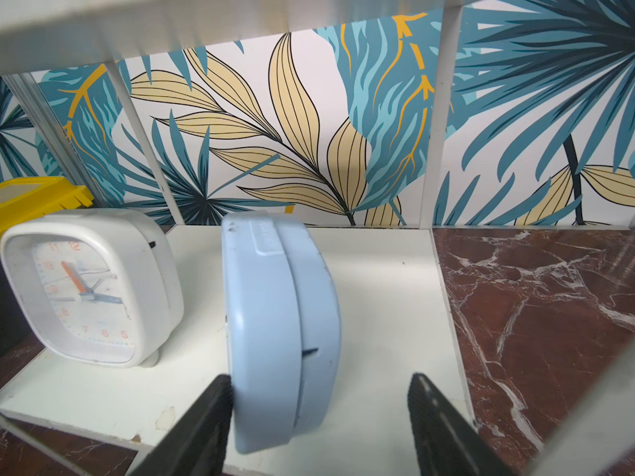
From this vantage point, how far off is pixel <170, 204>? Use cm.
The depth is 31.2 centimetres.
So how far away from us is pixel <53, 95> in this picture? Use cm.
About 57.9 centimetres from the camera.
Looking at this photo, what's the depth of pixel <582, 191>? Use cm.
Somewhere near 49.0 centimetres.
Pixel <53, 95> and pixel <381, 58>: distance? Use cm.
Just about 69.4 centimetres.
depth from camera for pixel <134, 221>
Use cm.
It's 16.3 centimetres away.
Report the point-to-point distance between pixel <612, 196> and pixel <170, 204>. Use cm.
Around 72.9 centimetres.
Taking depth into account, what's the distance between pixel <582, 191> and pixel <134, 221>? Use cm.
Approximately 68.6 centimetres.
